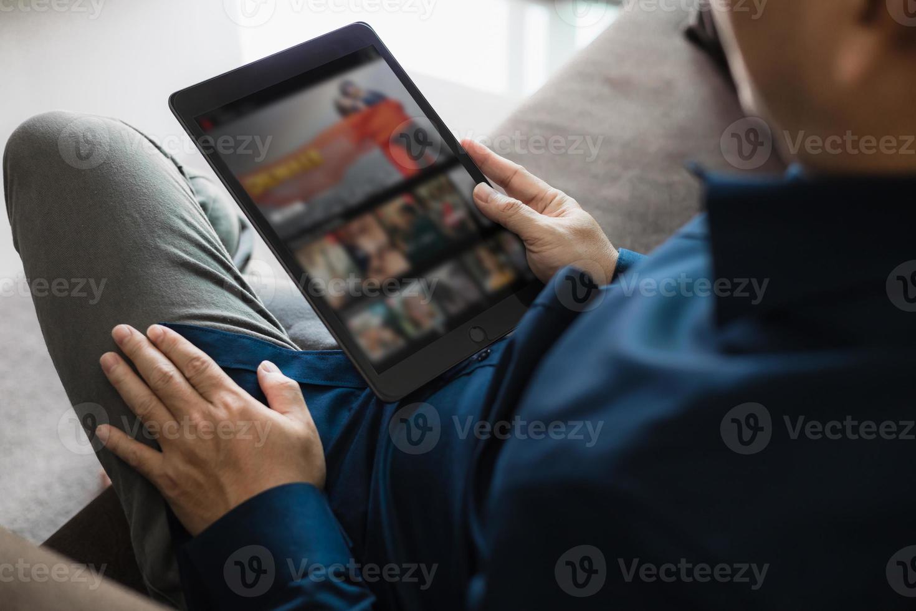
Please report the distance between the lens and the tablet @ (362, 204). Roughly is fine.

60 cm

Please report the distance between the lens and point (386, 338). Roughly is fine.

58 cm

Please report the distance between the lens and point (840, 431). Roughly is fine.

43 cm

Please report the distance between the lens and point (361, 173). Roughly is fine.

60 cm

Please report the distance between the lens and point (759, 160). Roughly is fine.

75 cm

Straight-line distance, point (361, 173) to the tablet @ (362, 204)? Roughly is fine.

2 cm

